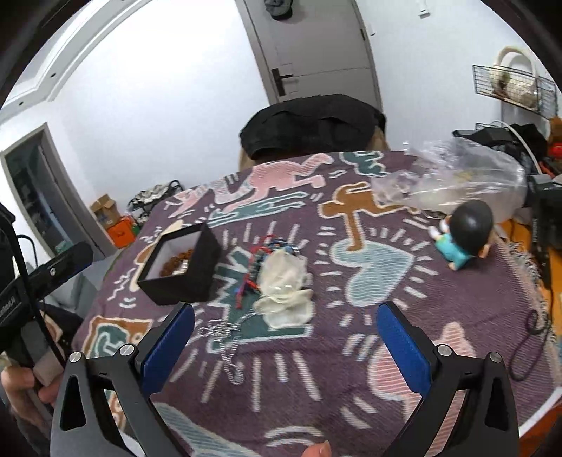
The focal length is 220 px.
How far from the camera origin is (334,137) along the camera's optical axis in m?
0.597

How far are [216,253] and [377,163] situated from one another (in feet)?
1.307

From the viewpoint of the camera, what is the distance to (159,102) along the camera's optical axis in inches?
52.20

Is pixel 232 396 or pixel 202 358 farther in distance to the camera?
pixel 202 358

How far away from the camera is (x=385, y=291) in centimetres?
22.5

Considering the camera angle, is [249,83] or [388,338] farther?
[249,83]

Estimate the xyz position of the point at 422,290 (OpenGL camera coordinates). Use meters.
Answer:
(0.158, -0.055, -0.207)

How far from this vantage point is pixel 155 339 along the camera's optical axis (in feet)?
0.234

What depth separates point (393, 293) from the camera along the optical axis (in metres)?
0.220

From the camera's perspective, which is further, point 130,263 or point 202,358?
point 130,263

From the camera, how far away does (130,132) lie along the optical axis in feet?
4.794

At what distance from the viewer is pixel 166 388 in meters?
0.187

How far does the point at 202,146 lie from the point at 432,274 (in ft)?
6.170

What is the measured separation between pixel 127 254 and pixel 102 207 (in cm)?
223.9

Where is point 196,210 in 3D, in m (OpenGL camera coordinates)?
(-0.225, 0.081, -0.521)

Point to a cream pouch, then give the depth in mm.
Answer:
(286, 287), 246 mm

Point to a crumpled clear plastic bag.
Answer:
(453, 179)

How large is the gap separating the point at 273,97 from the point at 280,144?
3.525 ft

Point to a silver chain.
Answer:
[224,333]

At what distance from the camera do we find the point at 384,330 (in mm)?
96
